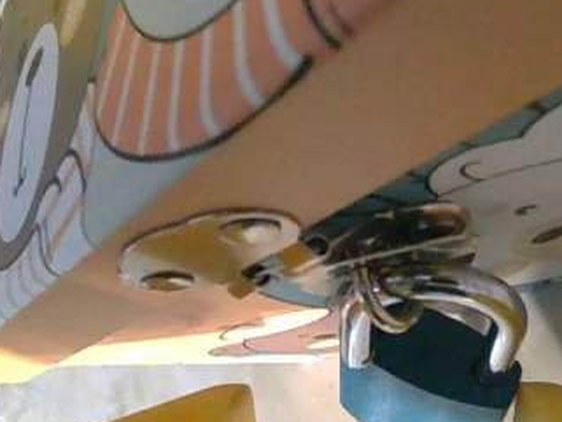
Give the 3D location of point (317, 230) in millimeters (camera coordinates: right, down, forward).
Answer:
(4, 2, 69)

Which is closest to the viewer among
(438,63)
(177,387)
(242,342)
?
(438,63)

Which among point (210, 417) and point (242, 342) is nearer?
point (210, 417)

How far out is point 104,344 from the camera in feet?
0.32

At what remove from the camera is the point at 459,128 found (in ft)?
0.15

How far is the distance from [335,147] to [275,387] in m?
0.13

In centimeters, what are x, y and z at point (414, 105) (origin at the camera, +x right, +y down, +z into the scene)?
(0.8, -0.7, 4.2)

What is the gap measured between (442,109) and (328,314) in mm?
66

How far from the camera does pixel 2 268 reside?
83 millimetres

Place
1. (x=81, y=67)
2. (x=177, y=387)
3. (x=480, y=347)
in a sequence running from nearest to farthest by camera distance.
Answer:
(x=81, y=67) < (x=480, y=347) < (x=177, y=387)

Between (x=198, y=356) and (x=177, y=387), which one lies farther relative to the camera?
(x=177, y=387)

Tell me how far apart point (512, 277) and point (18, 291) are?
0.214ft

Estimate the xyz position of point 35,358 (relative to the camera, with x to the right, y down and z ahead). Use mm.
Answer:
(-32, 19, 98)

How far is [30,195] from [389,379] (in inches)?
1.84

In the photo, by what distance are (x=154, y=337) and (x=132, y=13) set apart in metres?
0.05

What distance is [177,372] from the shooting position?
210mm

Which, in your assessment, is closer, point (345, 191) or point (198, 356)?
point (345, 191)

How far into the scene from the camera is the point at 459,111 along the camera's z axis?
0.04m

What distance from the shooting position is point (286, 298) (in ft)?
0.30

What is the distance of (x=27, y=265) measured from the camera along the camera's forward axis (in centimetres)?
7.4

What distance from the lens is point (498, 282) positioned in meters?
0.08

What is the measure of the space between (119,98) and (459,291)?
0.04 meters

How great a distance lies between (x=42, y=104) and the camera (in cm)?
7.7
